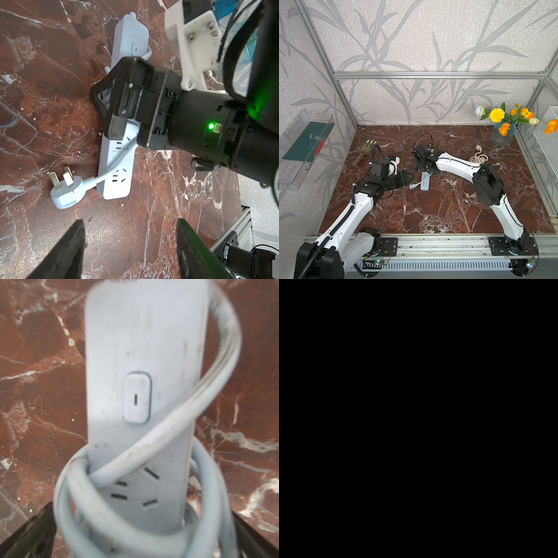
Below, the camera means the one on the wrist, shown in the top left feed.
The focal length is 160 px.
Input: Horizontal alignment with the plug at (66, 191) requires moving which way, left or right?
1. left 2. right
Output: 1
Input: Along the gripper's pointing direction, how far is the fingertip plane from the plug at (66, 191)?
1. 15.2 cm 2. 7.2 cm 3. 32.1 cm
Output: 2
